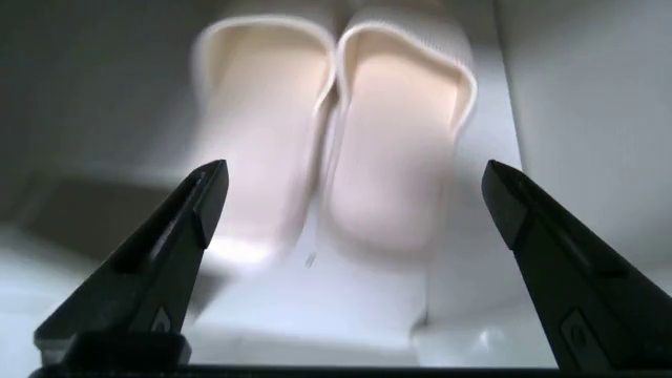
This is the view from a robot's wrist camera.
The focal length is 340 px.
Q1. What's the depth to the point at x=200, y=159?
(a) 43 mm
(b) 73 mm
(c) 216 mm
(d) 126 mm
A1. (c)

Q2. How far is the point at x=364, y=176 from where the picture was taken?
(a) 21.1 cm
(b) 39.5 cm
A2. (a)

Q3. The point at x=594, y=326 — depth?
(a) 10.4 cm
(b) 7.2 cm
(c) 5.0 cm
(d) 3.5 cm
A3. (b)

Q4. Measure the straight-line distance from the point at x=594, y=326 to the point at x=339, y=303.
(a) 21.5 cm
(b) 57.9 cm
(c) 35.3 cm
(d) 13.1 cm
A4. (c)

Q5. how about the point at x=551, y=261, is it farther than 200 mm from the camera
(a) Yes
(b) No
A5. (b)

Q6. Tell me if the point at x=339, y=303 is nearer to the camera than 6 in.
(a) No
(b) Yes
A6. (a)

